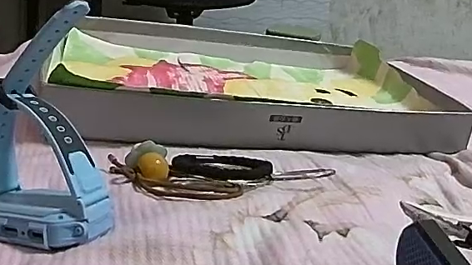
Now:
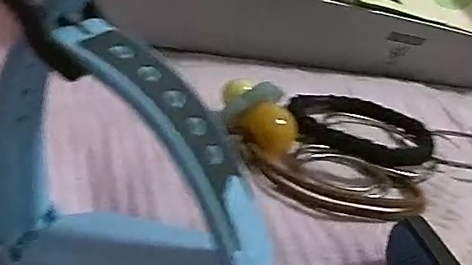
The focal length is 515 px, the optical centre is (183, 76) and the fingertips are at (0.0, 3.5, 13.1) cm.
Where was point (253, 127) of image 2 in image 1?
[141, 166]
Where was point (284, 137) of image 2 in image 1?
[161, 170]
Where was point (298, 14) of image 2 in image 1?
[200, 112]
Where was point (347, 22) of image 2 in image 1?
[237, 112]
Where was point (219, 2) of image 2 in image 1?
[140, 110]
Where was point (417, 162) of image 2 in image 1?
[252, 178]
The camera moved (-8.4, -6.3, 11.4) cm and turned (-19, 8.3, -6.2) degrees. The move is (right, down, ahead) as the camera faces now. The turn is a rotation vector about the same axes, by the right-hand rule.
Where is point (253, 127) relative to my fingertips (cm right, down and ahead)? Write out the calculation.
Match in image 1: (141, 166)
Lens distortion: small
With the camera's turn undone = (141, 166) rotated by (19, -8.3, 6.2) degrees = (64, -16)
Disparity in x = 64 - 253 = -189 px
Pixels from centre = 64 - 183 = -119 px
Depth = (focal length * move right - pixels from centre * move ahead) / disparity = (515 * (-8.4) - (-119) * 11.4) / (-189) = (-4326 - (-1356.6)) / (-189) = -2969.4 / (-189) = 15.7 cm
Right of the camera = (x - centre x) * depth / focal length = (253 - 183) * 15.7 / 515 = 2.1 cm
Down from the camera = (y - centre y) * depth / focal length = (127 - 76) * 15.7 / 515 = 1.6 cm
From the fingertips = (right, down, depth) - fingertips = (2.1, 1.6, 15.7) - (0.0, 3.5, 13.1) = (2.1, -1.9, 2.6) cm
Between the fingers? no
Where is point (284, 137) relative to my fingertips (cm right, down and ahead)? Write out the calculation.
Match in image 1: (161, 170)
Lens distortion: small
With the camera's turn undone = (161, 170) rotated by (19, -8.3, 6.2) degrees = (84, -9)
Disparity in x = 84 - 284 = -200 px
Pixels from centre = 84 - 183 = -99 px
Depth = (focal length * move right - pixels from centre * move ahead) / disparity = (515 * (-8.4) - (-99) * 11.4) / (-200) = (-4326 - (-1128.6)) / (-200) = -3197.4 / (-200) = 16.0 cm
Right of the camera = (x - centre x) * depth / focal length = (284 - 183) * 16.0 / 515 = 3.1 cm
Down from the camera = (y - centre y) * depth / focal length = (137 - 76) * 16.0 / 515 = 1.9 cm
From the fingertips = (right, down, depth) - fingertips = (3.1, 1.9, 16.0) - (0.0, 3.5, 13.1) = (3.1, -1.6, 2.9) cm
Between the fingers? no
